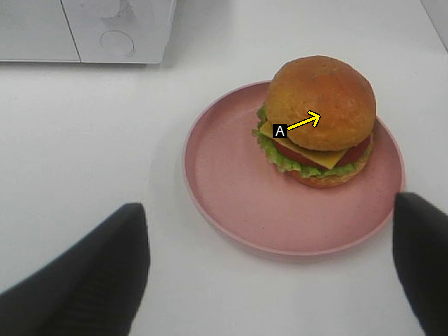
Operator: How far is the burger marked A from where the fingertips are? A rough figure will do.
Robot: Around 236 millimetres to the burger marked A.
